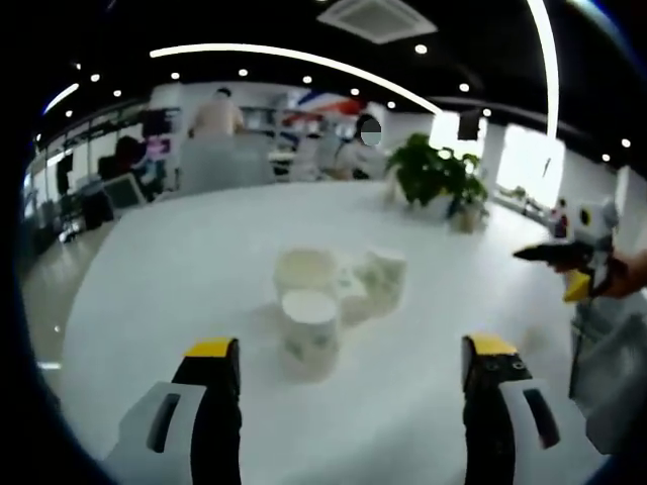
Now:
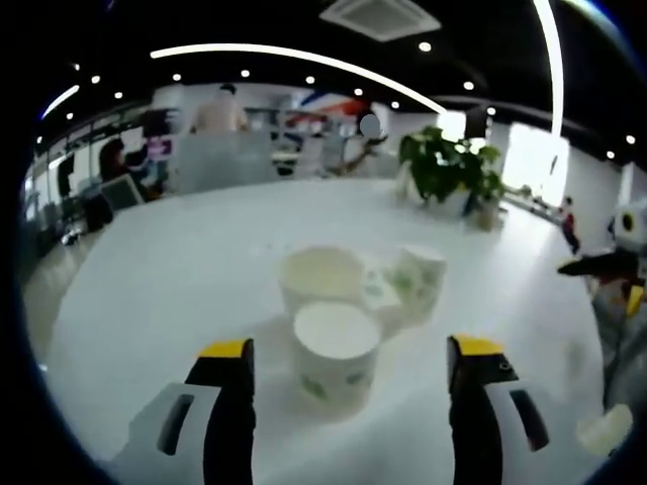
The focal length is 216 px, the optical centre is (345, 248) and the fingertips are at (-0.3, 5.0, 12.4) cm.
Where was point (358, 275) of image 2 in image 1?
[333, 271]
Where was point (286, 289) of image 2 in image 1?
[278, 282]
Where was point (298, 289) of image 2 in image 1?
[287, 282]
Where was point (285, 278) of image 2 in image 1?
[277, 273]
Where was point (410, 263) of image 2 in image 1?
[374, 261]
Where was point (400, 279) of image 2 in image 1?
[368, 275]
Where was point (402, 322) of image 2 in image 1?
[369, 310]
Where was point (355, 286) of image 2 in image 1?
[331, 279]
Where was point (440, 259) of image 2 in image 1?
[401, 258]
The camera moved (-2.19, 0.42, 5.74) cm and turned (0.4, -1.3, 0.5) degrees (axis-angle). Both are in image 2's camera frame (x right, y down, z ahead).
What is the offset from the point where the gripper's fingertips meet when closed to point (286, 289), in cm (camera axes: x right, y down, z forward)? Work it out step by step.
In image 1: (278, 282)
Lens distortion: small
Corrected for the turn = (278, 282) rotated by (-0.4, 1.3, -0.5) degrees = (284, 284)
Disparity in y = 284 - 289 = -5 px, too small to triangulate
Depth ≈ 17.7 cm
Right of the camera ≈ -5.0 cm
Down from the camera ≈ 3.5 cm
Offset = (right, down, depth) - fingertips = (-5.0, 3.5, 17.7) - (-0.3, 5.0, 12.4) = (-4.7, -1.5, 5.3) cm
Between the fingers? no
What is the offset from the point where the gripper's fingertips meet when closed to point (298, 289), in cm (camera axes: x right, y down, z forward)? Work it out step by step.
In image 1: (287, 282)
Lens distortion: small
Corrected for the turn = (287, 282) rotated by (-0.4, 1.3, -0.5) degrees = (292, 284)
Disparity in x = 292 - 298 = -6 px, too small to triangulate
Depth ≈ 17.4 cm
Right of the camera = (x - centre x) · depth / focal length = (298 - 345) · 17.4 / 216 = -3.8 cm
Down from the camera = (y - centre y) · depth / focal length = (289 - 248) · 17.4 / 216 = 3.3 cm
Offset = (right, down, depth) - fingertips = (-3.8, 3.3, 17.4) - (-0.3, 5.0, 12.4) = (-3.5, -1.7, 5.0) cm
Between the fingers? no
